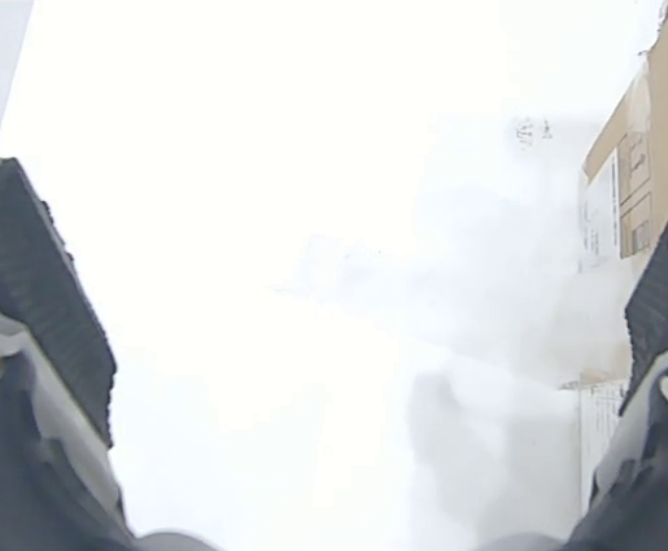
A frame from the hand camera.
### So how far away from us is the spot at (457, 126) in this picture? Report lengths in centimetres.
Looks like 42.2 centimetres.

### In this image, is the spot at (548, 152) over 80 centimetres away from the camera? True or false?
false

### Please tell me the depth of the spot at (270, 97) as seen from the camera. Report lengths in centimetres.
Depth: 44.7 centimetres.

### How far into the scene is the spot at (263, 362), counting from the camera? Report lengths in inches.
That's 16.6 inches.

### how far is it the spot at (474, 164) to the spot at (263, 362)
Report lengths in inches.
My estimate is 7.6 inches.

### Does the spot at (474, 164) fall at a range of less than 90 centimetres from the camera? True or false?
true

